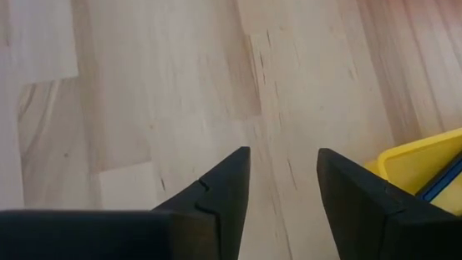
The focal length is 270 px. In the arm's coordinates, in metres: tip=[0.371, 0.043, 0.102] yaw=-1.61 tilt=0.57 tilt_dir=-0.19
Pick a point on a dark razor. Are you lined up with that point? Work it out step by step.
Dark razor: pixel (451, 171)
Going straight down, the gripper lands at: (264, 161)
Offset right in the picture ≈ 0.155 m
Offset up in the picture ≈ -0.009 m
Picture right, in the arm's axes = (cos(yaw), sin(yaw)) = (cos(-1.61), sin(-1.61)) = (-0.039, -0.999)
Picture up, in the arm's axes = (-sin(yaw), cos(yaw)) = (0.999, -0.039)
Move = offset right × picture right + offset up × picture up = 0.155 × (-0.039, -0.999) + (-0.009) × (0.999, -0.039) = (-0.015, -0.154) m
Goal = tip + move = (0.371, 0.043) + (-0.015, -0.154) = (0.356, -0.111) m
Length of the move = √((-0.015)² + (-0.154)²) = 0.155 m
Lined up (within 0.02 m)? 0.155 ≥ 0.02, so no
